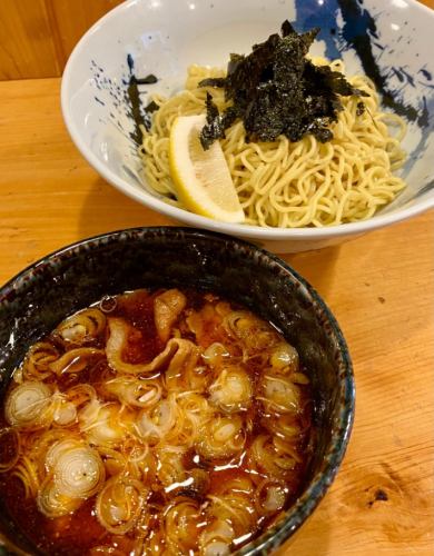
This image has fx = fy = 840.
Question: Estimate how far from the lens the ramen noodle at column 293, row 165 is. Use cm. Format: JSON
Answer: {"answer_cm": 48.6}

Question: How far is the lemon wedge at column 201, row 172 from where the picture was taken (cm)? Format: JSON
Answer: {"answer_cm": 46.8}

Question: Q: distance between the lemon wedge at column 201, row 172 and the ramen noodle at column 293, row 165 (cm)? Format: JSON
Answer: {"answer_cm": 5.6}

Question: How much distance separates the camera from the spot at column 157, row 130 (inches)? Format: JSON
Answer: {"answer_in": 20.5}

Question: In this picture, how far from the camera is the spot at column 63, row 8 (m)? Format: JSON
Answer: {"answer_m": 0.588}

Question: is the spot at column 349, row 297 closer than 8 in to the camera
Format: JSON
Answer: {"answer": false}

